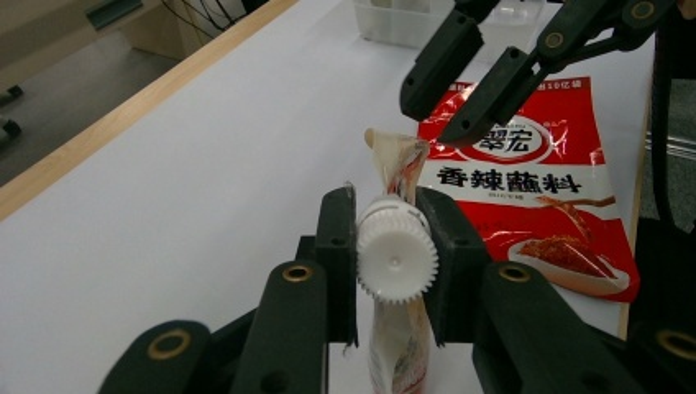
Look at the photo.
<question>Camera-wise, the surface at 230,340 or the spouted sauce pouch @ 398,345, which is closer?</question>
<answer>the surface at 230,340</answer>
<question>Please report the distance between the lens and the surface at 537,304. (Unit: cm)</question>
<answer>6.1cm</answer>
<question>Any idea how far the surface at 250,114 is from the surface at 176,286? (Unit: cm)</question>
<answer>21.0cm</answer>
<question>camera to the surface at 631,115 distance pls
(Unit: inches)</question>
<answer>13.3in</answer>
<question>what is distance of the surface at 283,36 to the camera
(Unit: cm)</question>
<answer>51.2cm</answer>
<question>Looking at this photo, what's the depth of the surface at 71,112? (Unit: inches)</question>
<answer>60.7in</answer>
